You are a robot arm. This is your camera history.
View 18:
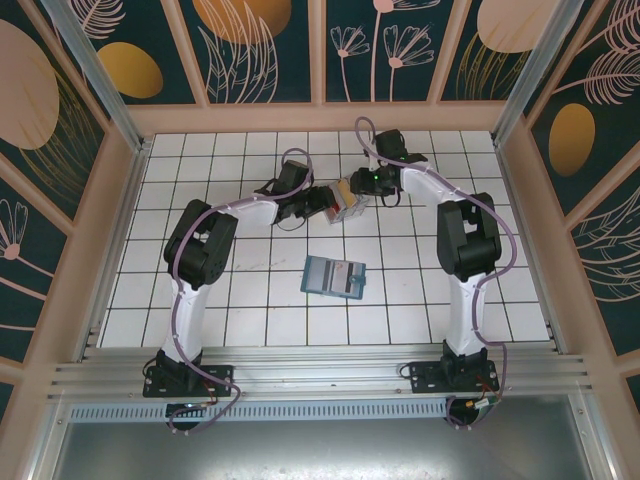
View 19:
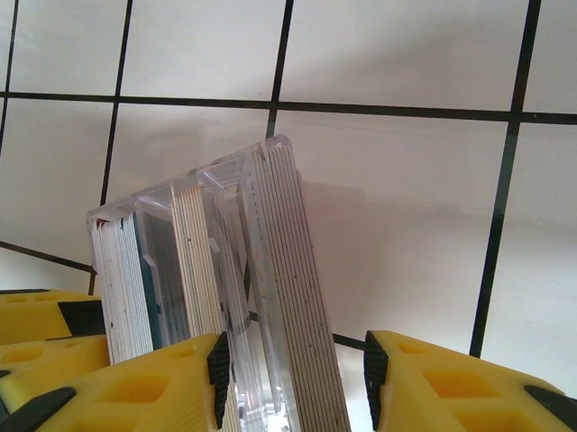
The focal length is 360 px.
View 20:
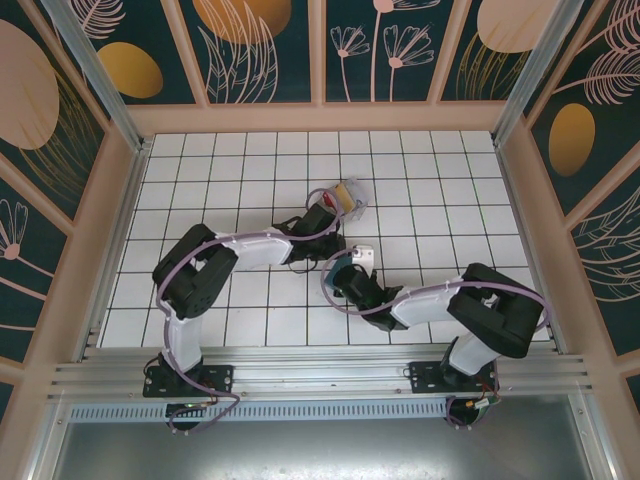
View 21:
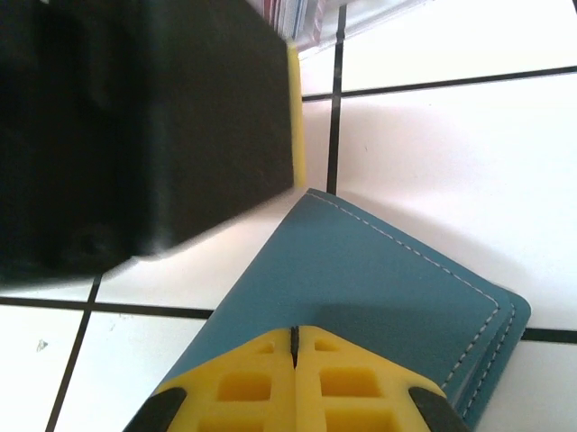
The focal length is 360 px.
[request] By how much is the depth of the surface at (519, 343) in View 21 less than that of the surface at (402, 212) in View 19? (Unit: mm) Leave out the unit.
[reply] 43
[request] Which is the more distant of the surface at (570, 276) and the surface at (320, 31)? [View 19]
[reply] surface at (320, 31)
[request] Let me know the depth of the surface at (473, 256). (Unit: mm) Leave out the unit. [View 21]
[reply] 117
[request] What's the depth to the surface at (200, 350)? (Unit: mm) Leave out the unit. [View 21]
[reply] 118
